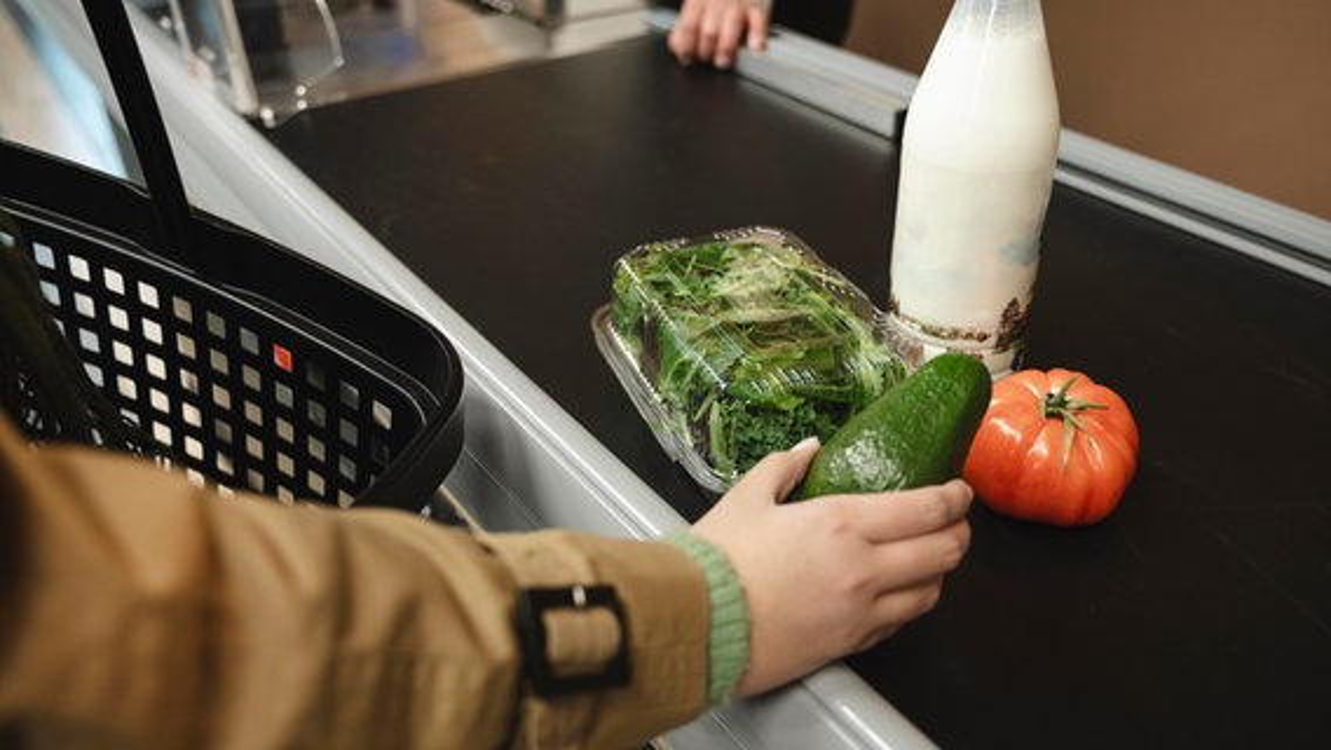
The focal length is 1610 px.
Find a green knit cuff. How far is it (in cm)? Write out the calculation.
Pixel: (722, 615)
Edges: (706, 540), (729, 697)
Size in the image = √((729 − 706)² + (697 − 540)²) = 159 px
True size ≈ 7.0 cm
Distance = focal length × true size ÷ size in the image = 1610 × 7.0 ÷ 159 = 70.9 cm
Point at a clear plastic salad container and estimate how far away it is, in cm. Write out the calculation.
Pixel: (741, 348)
Edges: (594, 322), (903, 373)
Size in the image = √((903 − 594)² + (373 − 322)²) = 313 px
True size ≈ 16.4 cm
Distance = focal length × true size ÷ size in the image = 1610 × 16.4 ÷ 313 = 84.4 cm
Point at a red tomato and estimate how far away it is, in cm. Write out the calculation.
Pixel: (1053, 448)
Edges: (966, 460), (1137, 439)
Size in the image = √((1137 − 966)² + (460 − 439)²) = 172 px
True size ≈ 8.9 cm
Distance = focal length × true size ÷ size in the image = 1610 × 8.9 ÷ 172 = 83.3 cm
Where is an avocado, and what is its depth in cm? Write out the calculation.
Pixel: (905, 432)
Edges: (795, 498), (990, 378)
Size in the image = √((990 − 795)² + (498 − 378)²) = 229 px
True size ≈ 10.8 cm
Distance = focal length × true size ÷ size in the image = 1610 × 10.8 ÷ 229 = 75.9 cm
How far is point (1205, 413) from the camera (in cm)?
94.1
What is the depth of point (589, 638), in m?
0.67
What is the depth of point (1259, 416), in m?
0.94
